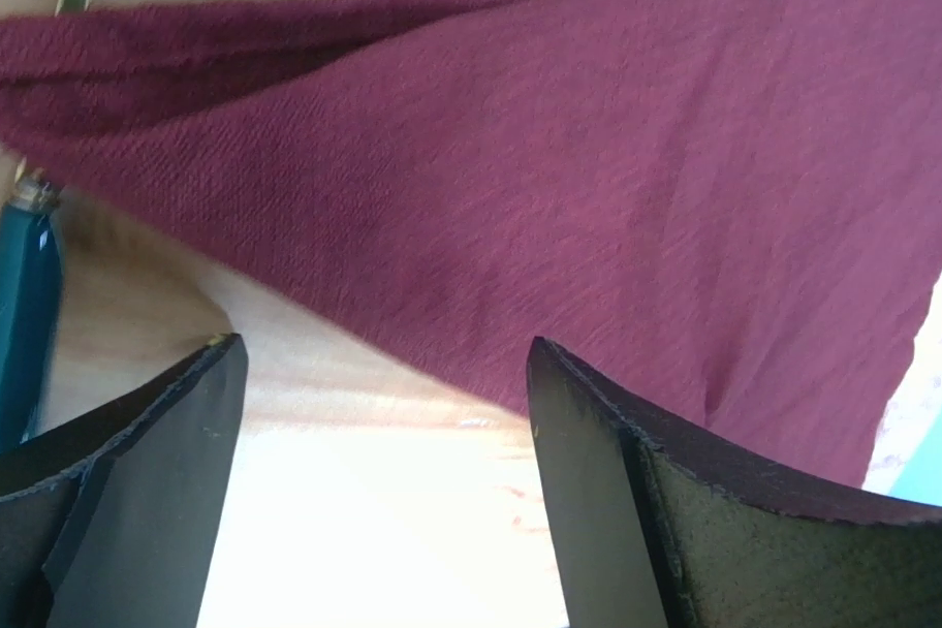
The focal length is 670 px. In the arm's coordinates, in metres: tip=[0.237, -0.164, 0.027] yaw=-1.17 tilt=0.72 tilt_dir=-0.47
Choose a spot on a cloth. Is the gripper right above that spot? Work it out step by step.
Cloth: pixel (638, 158)
Going straight down, the gripper lands at: (340, 317)
Gap right in the picture ≈ 0.102 m
Gap up in the picture ≈ 0.026 m
Picture right, in the arm's axes = (cos(yaw), sin(yaw)) = (cos(-1.17), sin(-1.17)) = (0.390, -0.921)
Picture up, in the arm's axes = (-sin(yaw), cos(yaw)) = (0.921, 0.390)
Move = gap right * picture right + gap up * picture up = 0.102 * (0.390, -0.921) + 0.026 * (0.921, 0.390) = (0.064, -0.084) m
Target = tip + move = (0.237, -0.164) + (0.064, -0.084) = (0.301, -0.248) m
Distance to move = sqrt(0.064^2 + (-0.084)^2) = 0.106 m
Lined up (within 0.02 m)? 0.106 >= 0.02, so no
